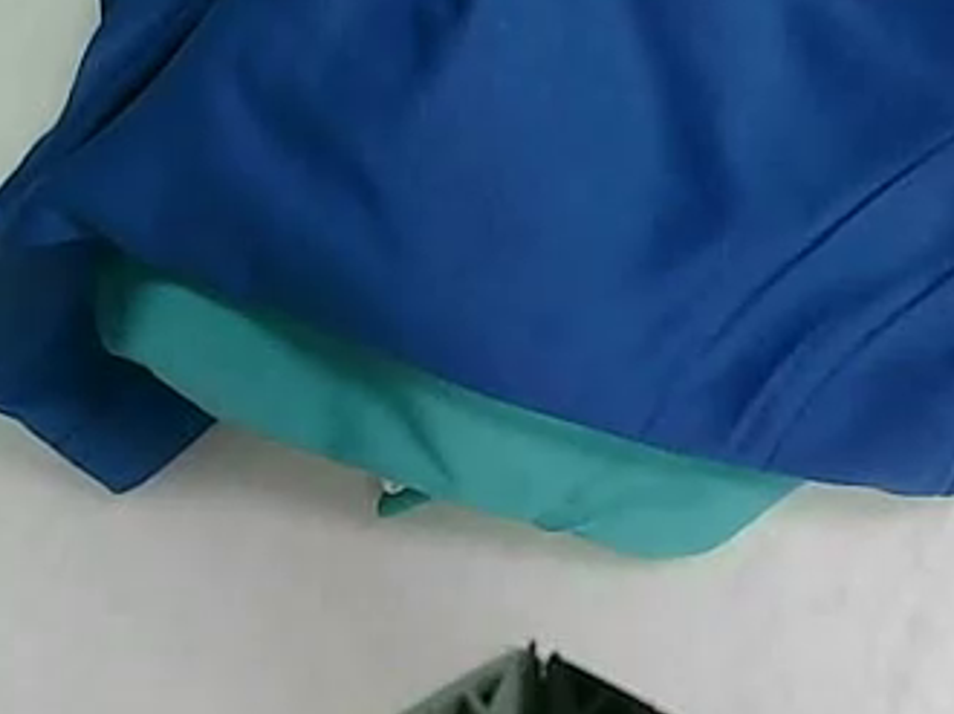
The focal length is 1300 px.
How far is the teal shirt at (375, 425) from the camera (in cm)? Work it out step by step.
True size ≈ 13.8 cm
Opposite edges: (95, 332), (723, 541)
Size in the image = √((723 − 95)² + (541 − 332)²) = 662 px
Depth = focal length × true size ÷ size in the image = 1300 × 13.8 ÷ 662 = 27.1 cm
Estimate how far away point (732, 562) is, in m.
0.29
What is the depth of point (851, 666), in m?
0.29
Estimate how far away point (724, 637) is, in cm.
29.3
